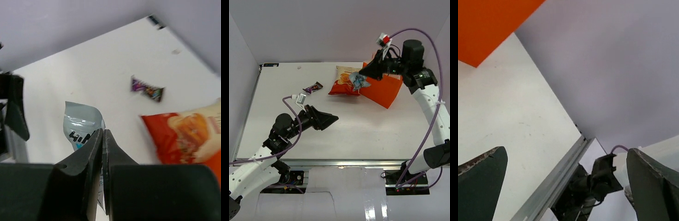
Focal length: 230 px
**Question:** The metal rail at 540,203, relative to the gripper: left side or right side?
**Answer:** left

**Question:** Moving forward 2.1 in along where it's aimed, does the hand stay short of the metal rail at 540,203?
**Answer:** yep

